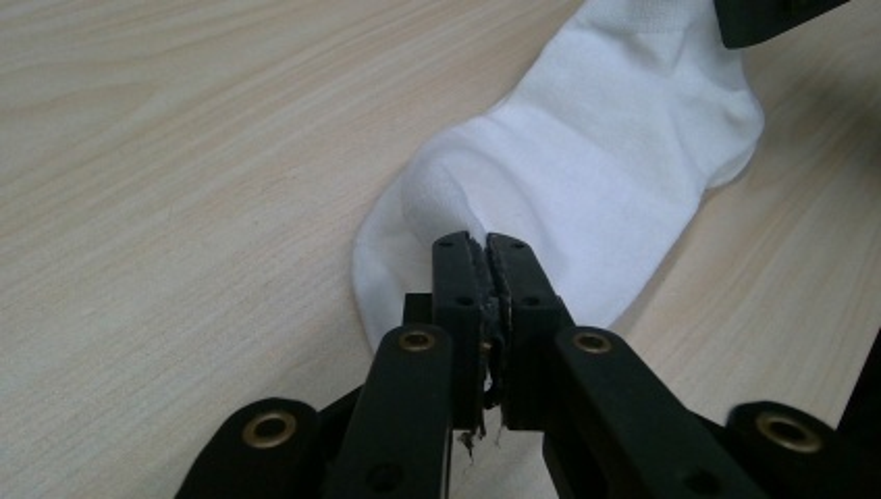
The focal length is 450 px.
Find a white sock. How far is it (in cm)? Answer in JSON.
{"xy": [576, 171], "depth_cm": 15.8}
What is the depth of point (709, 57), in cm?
18.0
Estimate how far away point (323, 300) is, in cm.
13.4
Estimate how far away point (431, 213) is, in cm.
11.3
